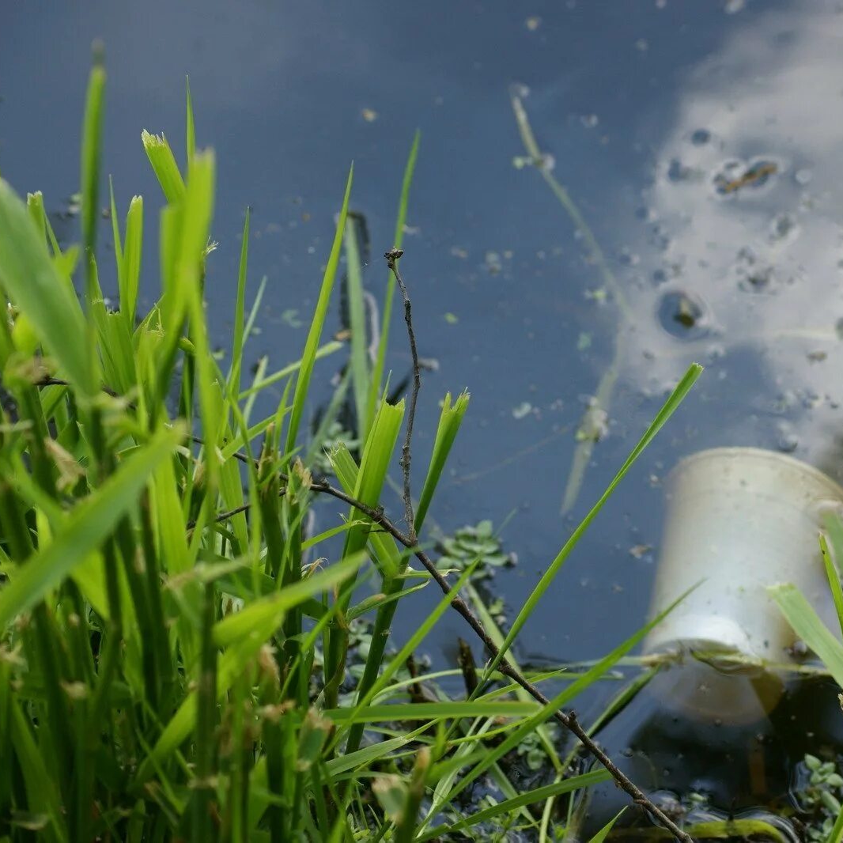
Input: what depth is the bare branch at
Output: 637mm
